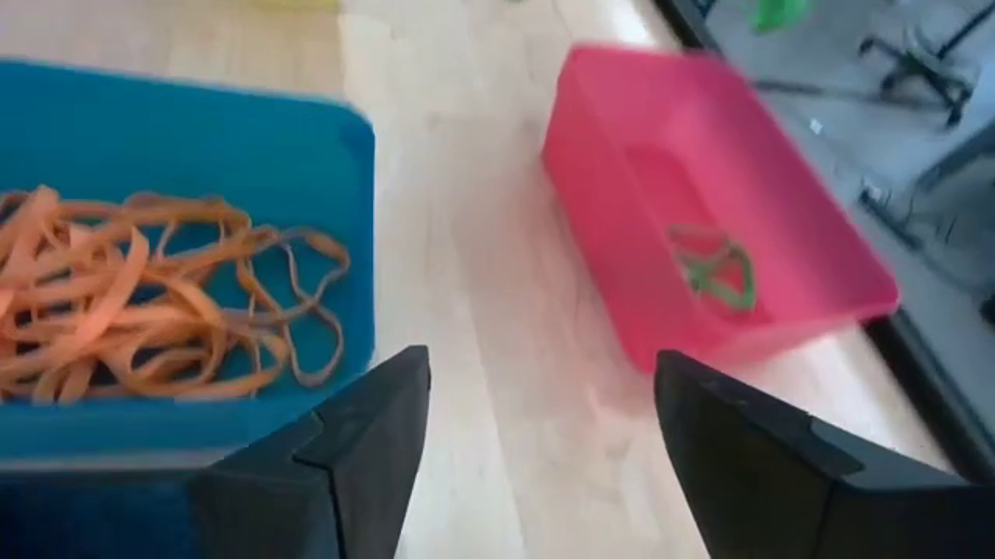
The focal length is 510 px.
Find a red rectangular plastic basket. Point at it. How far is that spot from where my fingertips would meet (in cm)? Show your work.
Where the fingertips would meet: at (549, 369), depth: about 10.9 cm
Red rectangular plastic basket: at (672, 154), depth: about 35.5 cm
Ahead = object depth - fingertip depth = 35.5 - 10.9 = 24.6 cm
Right of the fingertips: about 11.0 cm
Down from the fingertips: about -10.9 cm
Straight-line distance = sqrt(ahead^2 + right^2 + down^2) = sqrt(24.6^2 + 11.0^2 + (-10.9)^2) = 29.1 cm
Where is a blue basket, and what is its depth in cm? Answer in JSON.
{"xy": [109, 137], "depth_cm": 19.9}
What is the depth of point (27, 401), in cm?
17.0
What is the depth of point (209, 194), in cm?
22.6
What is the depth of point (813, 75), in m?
2.378
